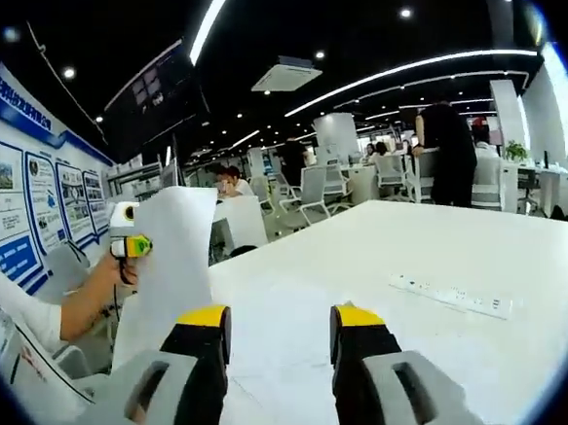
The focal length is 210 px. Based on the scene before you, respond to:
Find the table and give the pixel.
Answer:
[475, 262]

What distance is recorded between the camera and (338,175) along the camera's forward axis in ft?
11.165

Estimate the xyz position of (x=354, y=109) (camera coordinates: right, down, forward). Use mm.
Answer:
(2222, -3263, 5626)

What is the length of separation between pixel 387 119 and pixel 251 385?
6.896 metres

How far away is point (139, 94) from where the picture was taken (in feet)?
1.984

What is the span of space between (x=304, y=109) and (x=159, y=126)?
209.41 inches

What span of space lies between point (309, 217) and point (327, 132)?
4420mm

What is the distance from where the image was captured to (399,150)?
3.732m

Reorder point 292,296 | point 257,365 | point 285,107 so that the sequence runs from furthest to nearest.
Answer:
point 285,107, point 292,296, point 257,365

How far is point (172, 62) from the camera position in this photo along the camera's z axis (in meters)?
0.530

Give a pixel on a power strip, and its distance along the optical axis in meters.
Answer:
(447, 296), 0.265 meters

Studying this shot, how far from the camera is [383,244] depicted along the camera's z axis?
54.0 centimetres

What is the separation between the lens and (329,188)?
136.71 inches

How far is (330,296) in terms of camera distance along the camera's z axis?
0.381 m

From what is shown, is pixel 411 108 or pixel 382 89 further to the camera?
pixel 382 89

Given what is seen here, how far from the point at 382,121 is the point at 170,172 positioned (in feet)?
21.274

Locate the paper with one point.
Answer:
(166,262)

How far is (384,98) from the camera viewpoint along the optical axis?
4.977m

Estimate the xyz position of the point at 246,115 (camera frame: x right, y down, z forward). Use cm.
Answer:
(-99.0, -264.5, 505.4)

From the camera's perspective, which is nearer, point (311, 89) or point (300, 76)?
point (300, 76)
